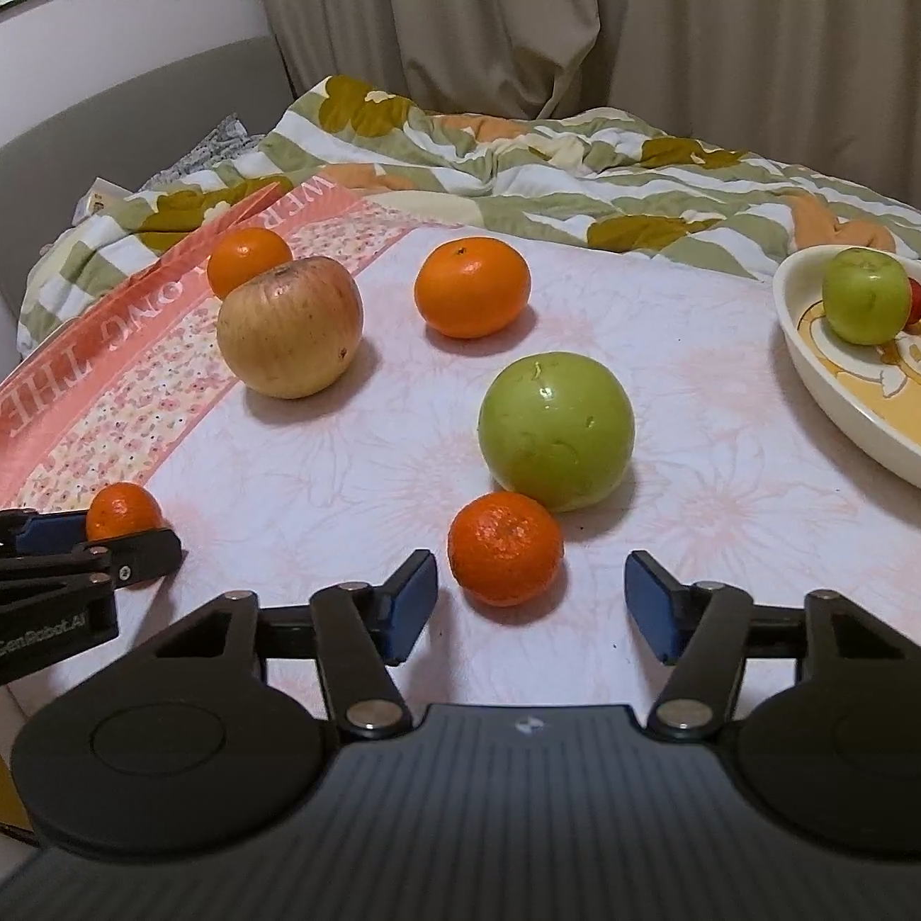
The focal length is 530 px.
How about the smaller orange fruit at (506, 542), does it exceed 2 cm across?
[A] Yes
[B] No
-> [A]
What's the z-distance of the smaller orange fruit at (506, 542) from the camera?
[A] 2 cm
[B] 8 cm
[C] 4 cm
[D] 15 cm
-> [D]
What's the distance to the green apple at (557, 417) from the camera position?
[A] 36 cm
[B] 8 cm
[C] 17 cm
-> [C]
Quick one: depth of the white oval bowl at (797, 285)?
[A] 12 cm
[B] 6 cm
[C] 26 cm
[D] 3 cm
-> [C]
